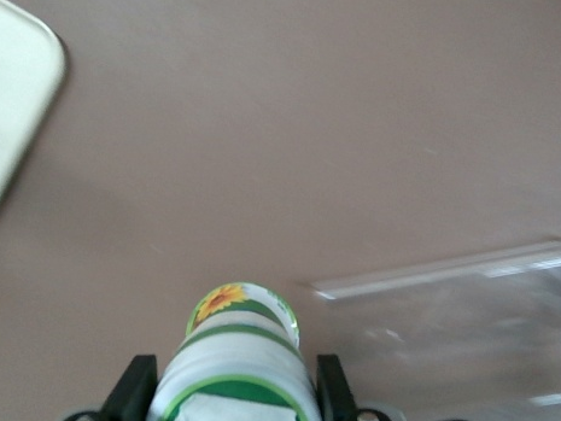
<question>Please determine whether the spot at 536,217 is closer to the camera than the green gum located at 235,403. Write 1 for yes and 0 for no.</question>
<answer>0</answer>
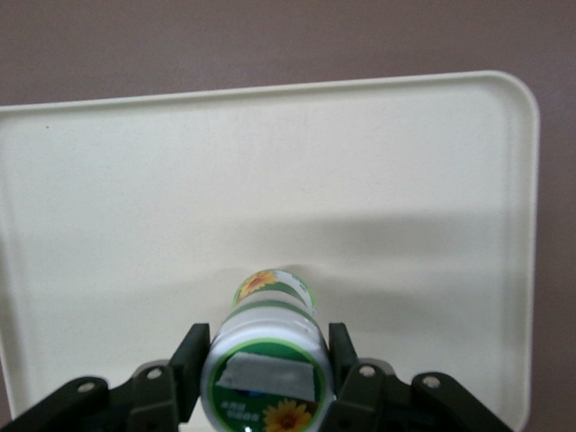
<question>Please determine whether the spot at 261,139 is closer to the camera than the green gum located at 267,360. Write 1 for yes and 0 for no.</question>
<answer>0</answer>
